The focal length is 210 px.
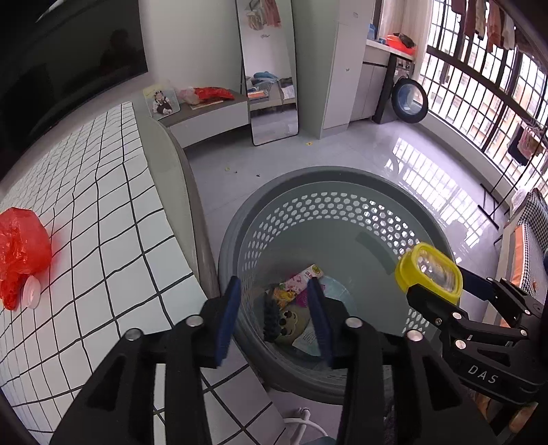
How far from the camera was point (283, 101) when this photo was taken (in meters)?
1.375

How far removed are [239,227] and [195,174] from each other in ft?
4.072

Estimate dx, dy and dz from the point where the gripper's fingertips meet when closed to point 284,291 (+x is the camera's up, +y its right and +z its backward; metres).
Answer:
(-0.078, 0.018, -0.238)

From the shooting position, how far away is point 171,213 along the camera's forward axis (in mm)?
178

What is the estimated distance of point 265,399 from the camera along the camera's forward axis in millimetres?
112

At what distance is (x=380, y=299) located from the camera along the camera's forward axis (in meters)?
0.313

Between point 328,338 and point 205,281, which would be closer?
point 328,338

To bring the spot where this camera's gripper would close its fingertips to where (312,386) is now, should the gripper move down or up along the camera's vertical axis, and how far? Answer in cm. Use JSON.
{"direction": "down", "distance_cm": 7.9}

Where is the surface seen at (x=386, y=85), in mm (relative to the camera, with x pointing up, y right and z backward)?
(1426, 1108, -1492)

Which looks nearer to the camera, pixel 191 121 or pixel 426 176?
pixel 191 121

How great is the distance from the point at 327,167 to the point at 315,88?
143.3cm

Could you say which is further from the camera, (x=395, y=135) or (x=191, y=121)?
(x=395, y=135)

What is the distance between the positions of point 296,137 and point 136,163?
153.6 centimetres

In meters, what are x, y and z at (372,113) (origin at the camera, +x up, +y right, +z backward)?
(1.223, 1.032, -1.793)

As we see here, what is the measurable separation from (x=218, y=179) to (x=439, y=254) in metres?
1.263

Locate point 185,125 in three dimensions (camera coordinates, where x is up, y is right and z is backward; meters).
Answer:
(0.626, -0.533, -1.073)

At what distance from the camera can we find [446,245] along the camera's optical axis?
188 mm

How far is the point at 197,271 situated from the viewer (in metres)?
0.149

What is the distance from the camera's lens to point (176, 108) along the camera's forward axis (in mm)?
1076

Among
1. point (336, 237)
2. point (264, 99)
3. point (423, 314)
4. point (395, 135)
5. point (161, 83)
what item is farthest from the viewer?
point (395, 135)

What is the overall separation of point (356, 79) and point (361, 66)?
128 mm

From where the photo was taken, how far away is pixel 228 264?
177 millimetres

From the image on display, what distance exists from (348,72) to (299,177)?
152.1 centimetres

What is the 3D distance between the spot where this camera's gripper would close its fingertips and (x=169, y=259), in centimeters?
8.4

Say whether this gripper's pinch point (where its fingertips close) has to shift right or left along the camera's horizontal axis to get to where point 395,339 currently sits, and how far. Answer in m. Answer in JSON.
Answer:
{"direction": "right", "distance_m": 0.050}

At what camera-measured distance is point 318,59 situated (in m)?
1.088

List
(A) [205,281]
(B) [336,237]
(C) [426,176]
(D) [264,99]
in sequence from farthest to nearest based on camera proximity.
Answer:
(C) [426,176] → (D) [264,99] → (B) [336,237] → (A) [205,281]
